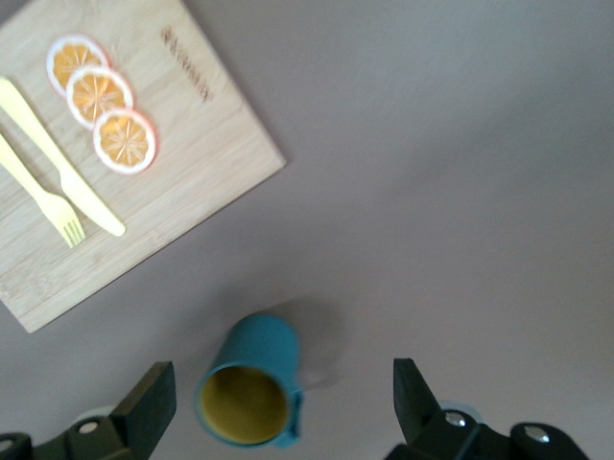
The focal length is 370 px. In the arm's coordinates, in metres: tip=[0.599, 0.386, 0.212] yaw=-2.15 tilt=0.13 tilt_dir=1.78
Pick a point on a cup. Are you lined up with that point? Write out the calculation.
Cup: pixel (233, 409)
Spot straight below the gripper: (315, 248)
Offset right in the picture ≈ -0.072 m
Offset up in the picture ≈ -0.137 m
Picture right, in the arm's axes = (cos(yaw), sin(yaw)) = (cos(-2.15), sin(-2.15)) = (-0.547, -0.837)
Picture up, in the arm's axes = (-sin(yaw), cos(yaw)) = (0.837, -0.547)
Move = offset right × picture right + offset up × picture up = -0.072 × (-0.547, -0.837) + (-0.137) × (0.837, -0.547) = (-0.075, 0.135) m
New position = tip + move = (0.599, 0.386) + (-0.075, 0.135) = (0.524, 0.521) m
Distance to move = √((-0.075)² + 0.135²) = 0.154 m
Lined up (within 0.02 m)? 0.154 ≥ 0.02, so no
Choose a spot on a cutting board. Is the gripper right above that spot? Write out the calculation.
Cutting board: pixel (216, 152)
Spot straight below the gripper: (315, 248)
Offset right in the picture ≈ -0.087 m
Offset up in the picture ≈ 0.093 m
Picture right, in the arm's axes = (cos(yaw), sin(yaw)) = (cos(-2.15), sin(-2.15)) = (-0.547, -0.837)
Picture up, in the arm's axes = (-sin(yaw), cos(yaw)) = (0.837, -0.547)
Move = offset right × picture right + offset up × picture up = -0.087 × (-0.547, -0.837) + 0.093 × (0.837, -0.547) = (0.125, 0.022) m
New position = tip + move = (0.599, 0.386) + (0.125, 0.022) = (0.724, 0.408) m
Distance to move = √(0.125² + 0.022²) = 0.127 m
Lined up (within 0.02 m)? 0.127 ≥ 0.02, so no
